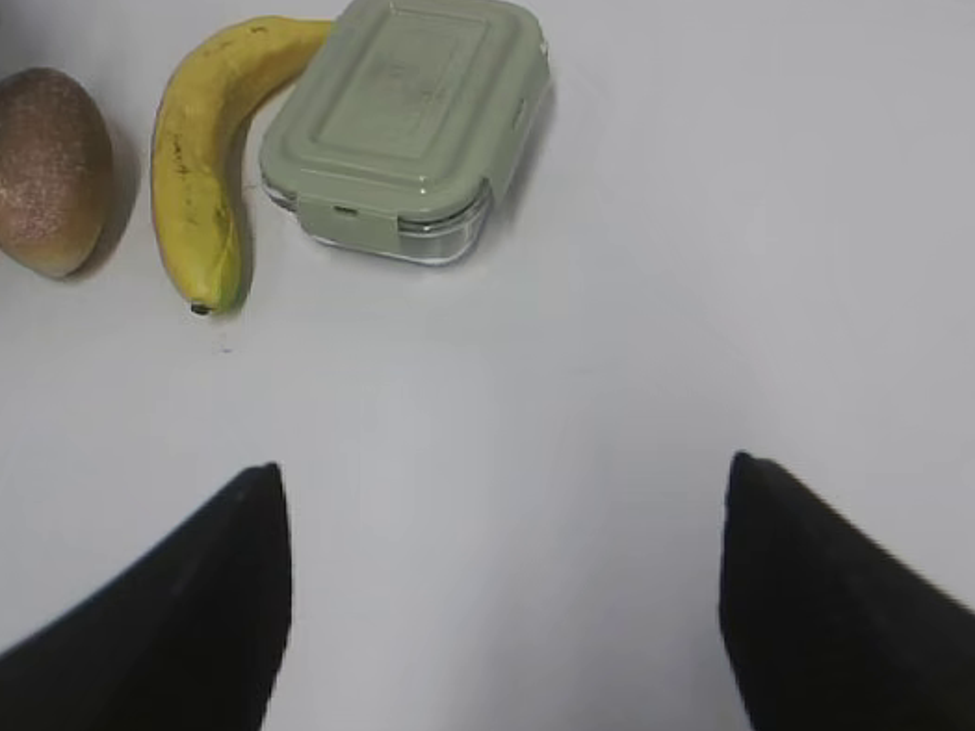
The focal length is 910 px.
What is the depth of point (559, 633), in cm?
33.0
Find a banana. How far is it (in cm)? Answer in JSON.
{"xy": [203, 149], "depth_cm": 43.0}
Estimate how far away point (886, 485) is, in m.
0.35
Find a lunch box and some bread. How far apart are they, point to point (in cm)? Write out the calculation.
Lunch box: pixel (407, 121), depth ≈ 39.5 cm
Bread: pixel (36, 169), depth ≈ 39.9 cm
Gap in the image plane ≈ 16.3 cm
Depth gap = 39.9 − 39.5 = 0.4 cm
Distance = √(gap in the image plane² + depth gap²) = √(16.3² + 0.4²) = 16.3 cm
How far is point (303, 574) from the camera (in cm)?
34.8
